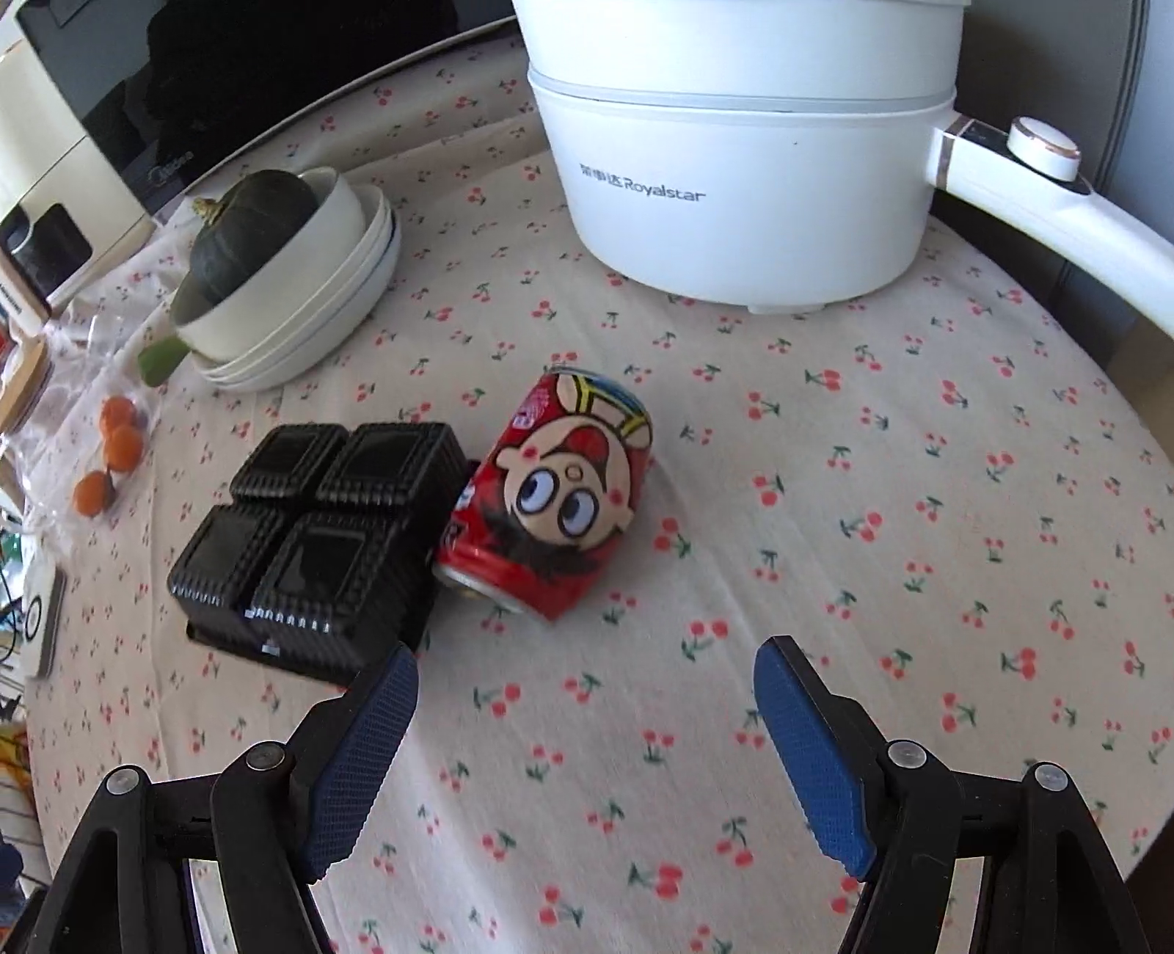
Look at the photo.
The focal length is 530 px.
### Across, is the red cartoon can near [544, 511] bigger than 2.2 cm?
Yes

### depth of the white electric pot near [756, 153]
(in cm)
~16.4 cm

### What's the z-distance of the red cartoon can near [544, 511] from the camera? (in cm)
~16.1 cm

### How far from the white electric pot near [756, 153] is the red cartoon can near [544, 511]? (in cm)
~15.6 cm

